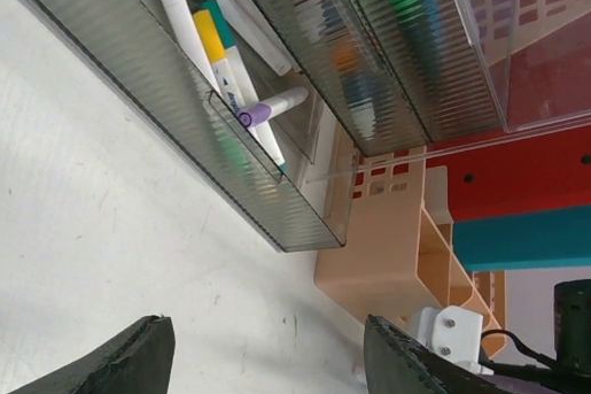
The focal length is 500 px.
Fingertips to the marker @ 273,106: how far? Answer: 237mm.
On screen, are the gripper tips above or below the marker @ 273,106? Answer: Below.
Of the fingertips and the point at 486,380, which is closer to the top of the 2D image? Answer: The fingertips.
